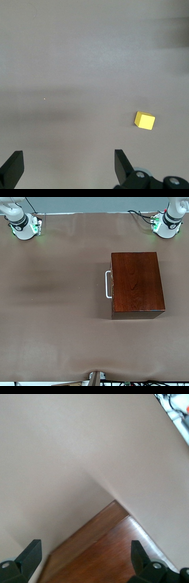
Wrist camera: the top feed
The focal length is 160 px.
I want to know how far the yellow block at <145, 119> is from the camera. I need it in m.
Approximately 0.553m.
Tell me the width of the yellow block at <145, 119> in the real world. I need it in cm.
Approximately 6.8cm.
